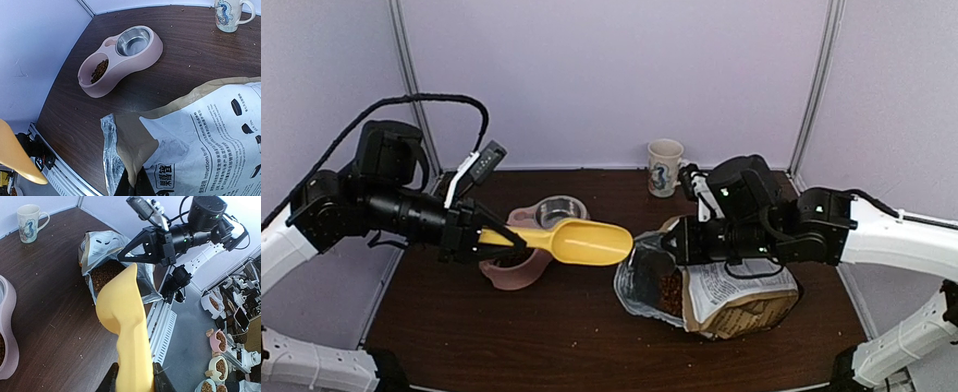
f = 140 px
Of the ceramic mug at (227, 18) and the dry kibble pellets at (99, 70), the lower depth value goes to the ceramic mug.
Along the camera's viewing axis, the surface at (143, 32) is 16.0 inches out.
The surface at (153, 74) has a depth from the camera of 15.1 inches.
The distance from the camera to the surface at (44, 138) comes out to 19.6 inches.
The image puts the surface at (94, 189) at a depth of 12.8 inches.
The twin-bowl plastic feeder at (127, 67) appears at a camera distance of 15.6 inches.
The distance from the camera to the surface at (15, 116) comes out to 20.0 inches.
